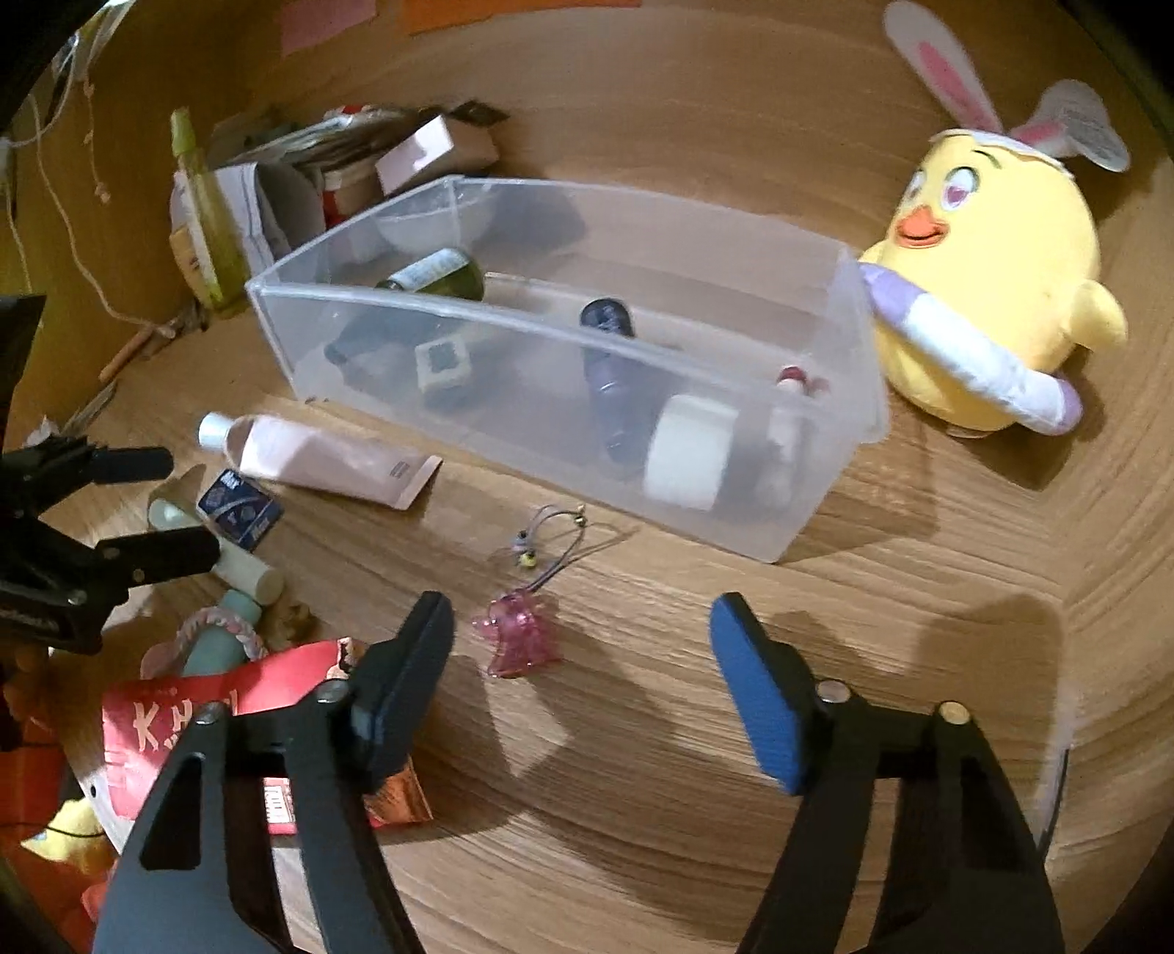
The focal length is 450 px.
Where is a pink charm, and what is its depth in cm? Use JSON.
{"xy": [518, 635], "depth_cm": 13.8}
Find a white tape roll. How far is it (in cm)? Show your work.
Position in the image: (687, 459)
Edges: (650, 442), (728, 461)
Apparent size = √((728 − 650)² + (461 − 442)²) = 80 px
Actual size ≈ 2.4 cm
Distance from the camera = focal length × actual size ÷ apparent size = 450 × 2.4 ÷ 80 = 13.5 cm
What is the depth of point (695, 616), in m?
0.143
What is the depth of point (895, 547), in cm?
15.5
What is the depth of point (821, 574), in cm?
14.9
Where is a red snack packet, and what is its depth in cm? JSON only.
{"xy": [287, 680], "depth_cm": 10.0}
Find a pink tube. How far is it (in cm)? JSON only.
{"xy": [331, 459], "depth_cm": 17.8}
